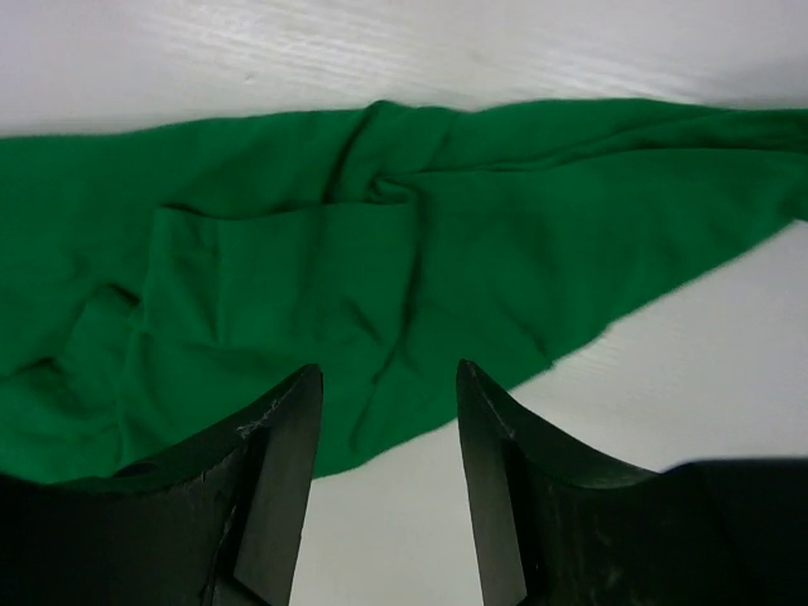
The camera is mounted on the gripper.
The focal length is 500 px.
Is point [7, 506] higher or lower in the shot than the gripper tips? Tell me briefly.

In the shot, point [7, 506] appears lower than the gripper tips.

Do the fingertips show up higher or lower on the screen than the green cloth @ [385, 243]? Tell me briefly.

The fingertips are lower in the picture.

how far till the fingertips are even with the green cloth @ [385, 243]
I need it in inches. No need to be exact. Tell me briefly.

Still 3 inches.

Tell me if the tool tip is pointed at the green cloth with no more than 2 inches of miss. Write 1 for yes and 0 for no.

1

